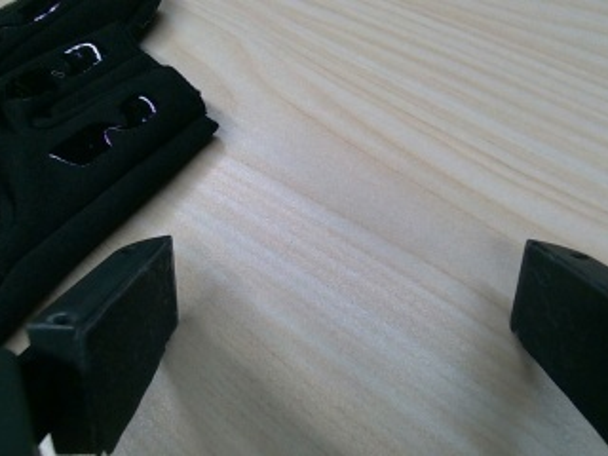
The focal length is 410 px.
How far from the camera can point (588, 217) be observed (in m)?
0.116

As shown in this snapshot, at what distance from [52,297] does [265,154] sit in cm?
6.9

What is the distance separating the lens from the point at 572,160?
0.125m

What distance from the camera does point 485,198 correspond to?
4.68 inches

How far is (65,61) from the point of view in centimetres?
12.9

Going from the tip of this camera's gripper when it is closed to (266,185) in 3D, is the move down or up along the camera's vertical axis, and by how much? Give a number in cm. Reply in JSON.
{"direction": "up", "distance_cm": 1.9}

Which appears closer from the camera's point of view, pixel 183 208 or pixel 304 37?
pixel 183 208

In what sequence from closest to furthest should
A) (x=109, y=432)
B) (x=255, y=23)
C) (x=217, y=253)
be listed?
(x=109, y=432) → (x=217, y=253) → (x=255, y=23)

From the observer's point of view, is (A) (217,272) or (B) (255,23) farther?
(B) (255,23)

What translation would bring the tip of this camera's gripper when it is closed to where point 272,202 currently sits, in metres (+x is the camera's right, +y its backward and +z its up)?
(-0.018, -0.006, 0.014)

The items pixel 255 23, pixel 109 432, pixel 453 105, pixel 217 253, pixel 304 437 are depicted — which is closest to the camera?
pixel 109 432

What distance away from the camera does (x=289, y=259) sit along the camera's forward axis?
0.360 feet

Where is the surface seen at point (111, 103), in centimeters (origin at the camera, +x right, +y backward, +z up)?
(-5.5, -11.7, 3.6)

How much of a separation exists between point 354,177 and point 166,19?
3.96 inches

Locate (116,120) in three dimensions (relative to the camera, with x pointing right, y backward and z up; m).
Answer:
(-0.053, -0.116, 0.030)

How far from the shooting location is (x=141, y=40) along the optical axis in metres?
0.152

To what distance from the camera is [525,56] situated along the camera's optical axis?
14.8 centimetres

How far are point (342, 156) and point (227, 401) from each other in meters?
0.075

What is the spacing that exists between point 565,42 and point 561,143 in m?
0.050

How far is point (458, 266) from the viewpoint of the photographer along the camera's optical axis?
0.108 meters

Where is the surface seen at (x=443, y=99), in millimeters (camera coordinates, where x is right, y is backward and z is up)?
(47, -138, 43)

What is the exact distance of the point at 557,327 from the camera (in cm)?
7.5

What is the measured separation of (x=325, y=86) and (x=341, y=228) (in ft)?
0.181

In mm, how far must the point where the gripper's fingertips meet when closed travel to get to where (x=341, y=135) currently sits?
40

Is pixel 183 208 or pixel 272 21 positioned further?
pixel 272 21

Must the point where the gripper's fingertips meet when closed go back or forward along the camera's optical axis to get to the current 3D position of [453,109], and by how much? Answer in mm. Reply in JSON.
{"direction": "forward", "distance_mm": 23}

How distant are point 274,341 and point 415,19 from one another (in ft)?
0.433
